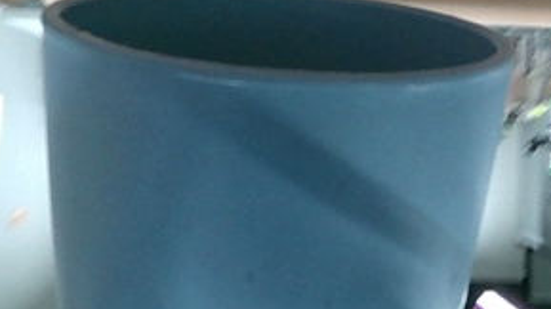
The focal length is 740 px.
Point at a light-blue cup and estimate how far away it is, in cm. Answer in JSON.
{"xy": [273, 153], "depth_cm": 8.5}
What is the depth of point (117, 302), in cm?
9.7
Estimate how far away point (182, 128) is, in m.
0.085
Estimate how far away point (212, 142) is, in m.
0.085
